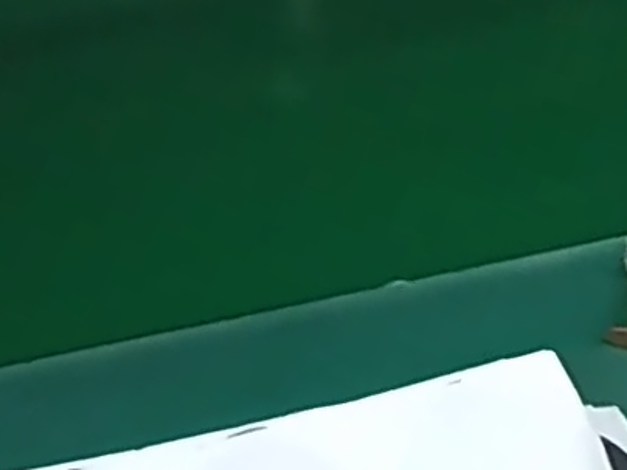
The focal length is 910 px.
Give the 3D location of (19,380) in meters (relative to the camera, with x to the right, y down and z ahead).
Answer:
(-0.166, 0.082, 0.513)

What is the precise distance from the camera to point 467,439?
1.385ft

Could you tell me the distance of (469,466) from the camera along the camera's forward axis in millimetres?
419

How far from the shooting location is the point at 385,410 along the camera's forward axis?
0.439 m

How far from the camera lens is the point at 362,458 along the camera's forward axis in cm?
42.3

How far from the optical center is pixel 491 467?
41.8cm

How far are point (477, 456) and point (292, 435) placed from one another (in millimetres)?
85

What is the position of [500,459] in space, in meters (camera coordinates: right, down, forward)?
(0.084, 0.102, 0.418)

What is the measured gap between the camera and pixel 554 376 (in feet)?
1.443

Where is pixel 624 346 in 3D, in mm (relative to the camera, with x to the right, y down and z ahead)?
(167, 60, 497)

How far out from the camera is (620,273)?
0.529m

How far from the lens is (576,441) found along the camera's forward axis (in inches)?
16.51

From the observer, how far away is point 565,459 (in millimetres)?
416

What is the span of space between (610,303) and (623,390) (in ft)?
0.167

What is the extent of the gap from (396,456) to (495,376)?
0.062 meters
